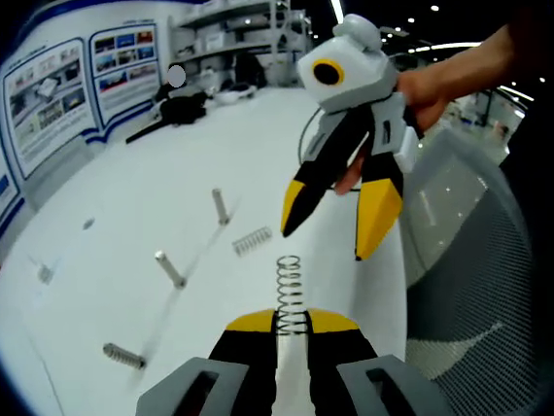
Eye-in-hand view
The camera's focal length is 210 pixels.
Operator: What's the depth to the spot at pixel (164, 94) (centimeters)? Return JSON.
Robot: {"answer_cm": 189.0}
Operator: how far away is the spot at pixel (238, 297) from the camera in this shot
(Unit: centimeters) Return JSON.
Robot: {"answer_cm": 21.3}
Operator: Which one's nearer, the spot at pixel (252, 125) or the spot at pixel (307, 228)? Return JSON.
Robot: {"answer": "spot at pixel (307, 228)"}
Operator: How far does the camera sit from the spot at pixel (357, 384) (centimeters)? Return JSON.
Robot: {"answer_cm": 4.1}
